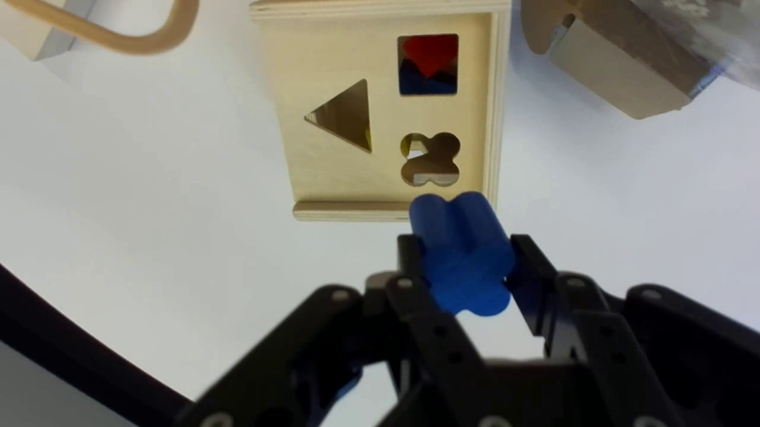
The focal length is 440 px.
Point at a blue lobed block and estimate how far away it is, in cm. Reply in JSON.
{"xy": [469, 255], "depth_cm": 15.0}
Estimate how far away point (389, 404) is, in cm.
64.2
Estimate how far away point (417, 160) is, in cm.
28.1
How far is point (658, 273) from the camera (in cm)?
46.0
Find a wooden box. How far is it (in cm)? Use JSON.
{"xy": [386, 110], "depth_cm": 26.0}
